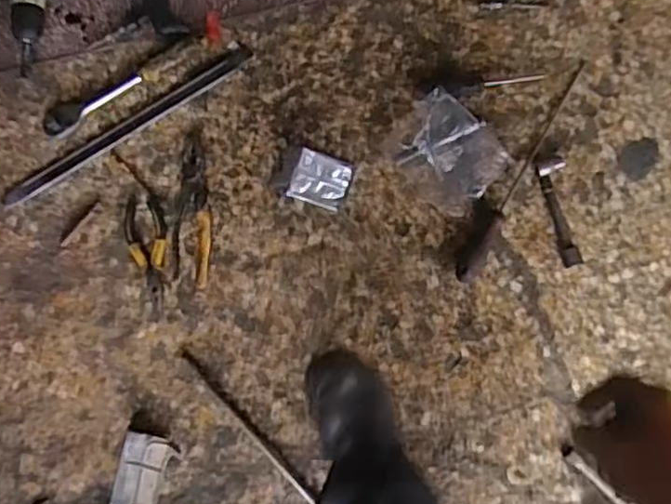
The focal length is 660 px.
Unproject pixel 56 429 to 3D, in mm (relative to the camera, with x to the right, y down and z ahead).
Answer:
(-371, 234, 908)

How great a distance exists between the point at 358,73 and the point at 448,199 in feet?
0.716

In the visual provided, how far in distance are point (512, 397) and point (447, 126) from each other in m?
0.376

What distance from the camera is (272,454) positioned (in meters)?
0.889

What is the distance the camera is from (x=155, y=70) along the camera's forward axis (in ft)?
3.024

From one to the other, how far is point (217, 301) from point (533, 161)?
18.76 inches

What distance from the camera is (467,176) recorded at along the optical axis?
902 millimetres

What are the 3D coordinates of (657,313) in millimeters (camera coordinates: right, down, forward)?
(440, 84, 892)

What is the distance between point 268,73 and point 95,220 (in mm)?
315

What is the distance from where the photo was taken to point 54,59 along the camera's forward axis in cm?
93.4

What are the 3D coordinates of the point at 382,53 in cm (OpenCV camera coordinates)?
(6.7, -28.2, 92.1)

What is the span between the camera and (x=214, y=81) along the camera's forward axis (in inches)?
36.50

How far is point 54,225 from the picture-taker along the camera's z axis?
0.922m

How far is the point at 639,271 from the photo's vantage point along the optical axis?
896mm

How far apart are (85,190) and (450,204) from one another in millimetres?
505

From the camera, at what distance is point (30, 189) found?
92.6 cm

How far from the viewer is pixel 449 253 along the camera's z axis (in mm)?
899

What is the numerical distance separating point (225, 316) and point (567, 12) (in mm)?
648
